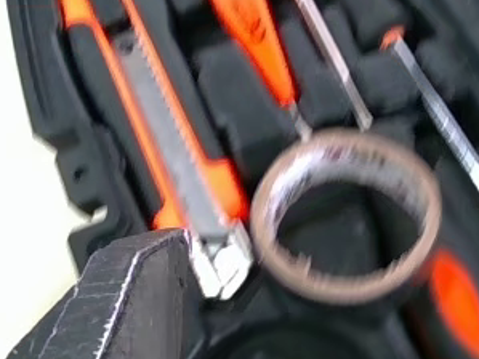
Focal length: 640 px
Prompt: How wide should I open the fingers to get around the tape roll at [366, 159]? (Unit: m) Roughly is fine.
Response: Roughly 0.05 m.

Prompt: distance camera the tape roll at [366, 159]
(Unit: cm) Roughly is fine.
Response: Somewhere near 19 cm.

